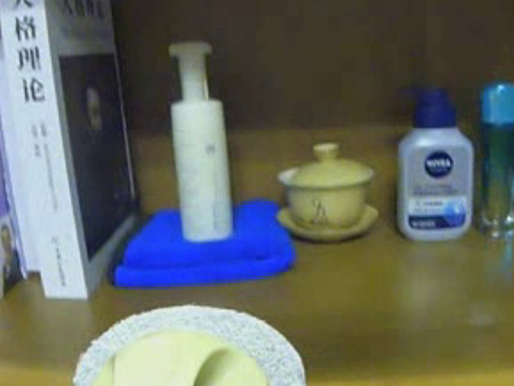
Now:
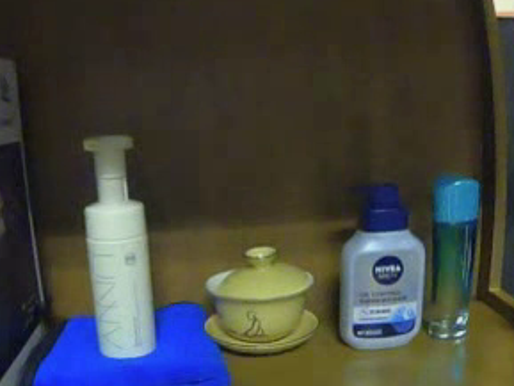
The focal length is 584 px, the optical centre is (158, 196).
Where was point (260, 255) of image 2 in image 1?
[326, 150]
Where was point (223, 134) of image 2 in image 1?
[294, 48]
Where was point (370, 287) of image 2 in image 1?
[423, 180]
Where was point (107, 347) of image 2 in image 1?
[189, 231]
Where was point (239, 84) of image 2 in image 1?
[307, 4]
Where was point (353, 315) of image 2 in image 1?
[408, 207]
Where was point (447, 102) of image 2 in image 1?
[496, 21]
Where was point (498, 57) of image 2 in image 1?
out of view
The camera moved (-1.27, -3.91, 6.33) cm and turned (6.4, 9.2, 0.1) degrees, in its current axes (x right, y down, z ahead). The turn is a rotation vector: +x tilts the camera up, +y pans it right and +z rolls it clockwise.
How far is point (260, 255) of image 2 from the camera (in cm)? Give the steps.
Match in image 1: (326, 150)
Lens distortion: too large to triangulate
Depth: about 42.7 cm
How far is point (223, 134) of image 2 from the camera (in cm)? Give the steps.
Match in image 1: (294, 48)
Lens distortion: too large to triangulate
Depth: about 47.8 cm
